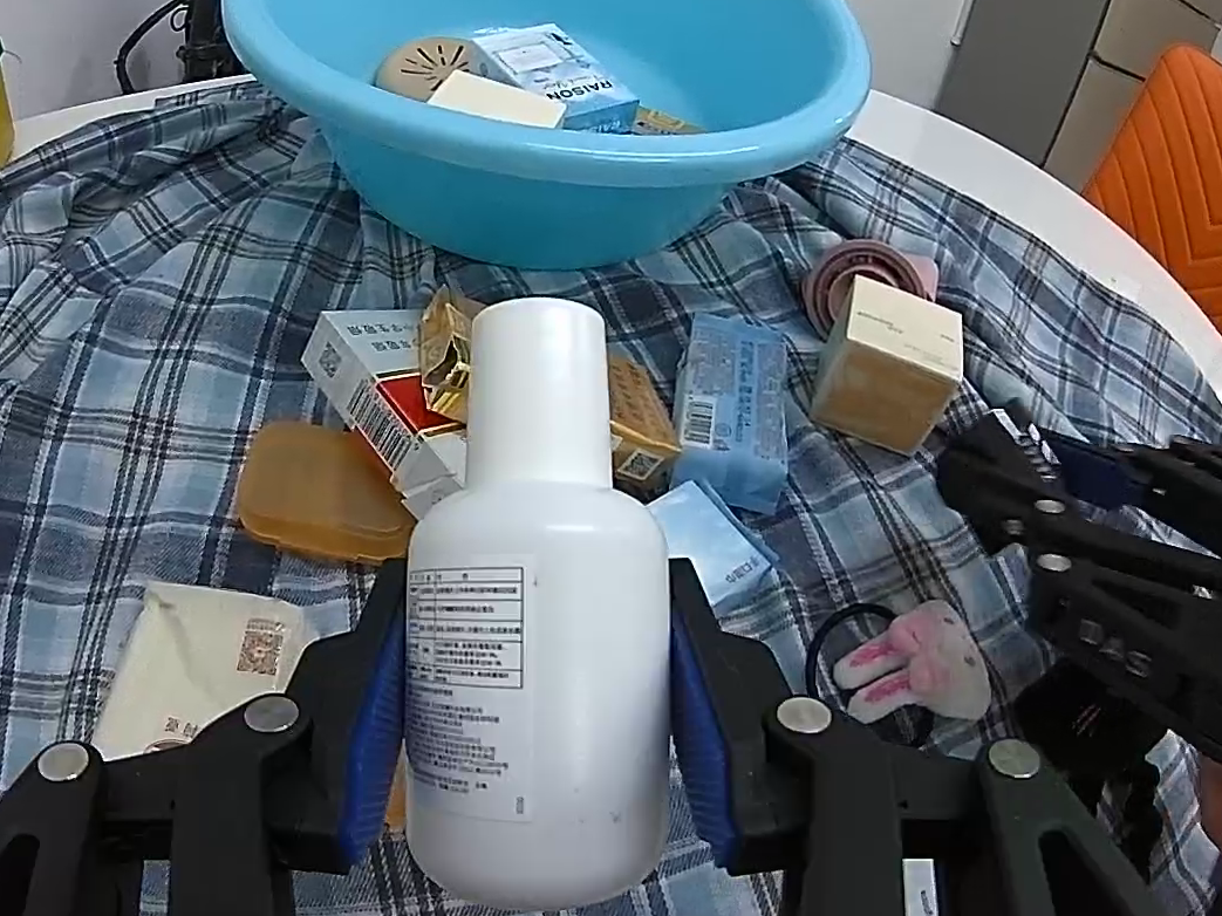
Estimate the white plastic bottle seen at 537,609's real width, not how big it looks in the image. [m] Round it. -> 0.04 m
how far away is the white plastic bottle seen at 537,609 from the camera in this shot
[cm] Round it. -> 9 cm
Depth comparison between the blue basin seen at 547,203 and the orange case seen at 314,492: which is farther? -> The blue basin
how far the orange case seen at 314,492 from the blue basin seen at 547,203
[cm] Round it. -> 14 cm
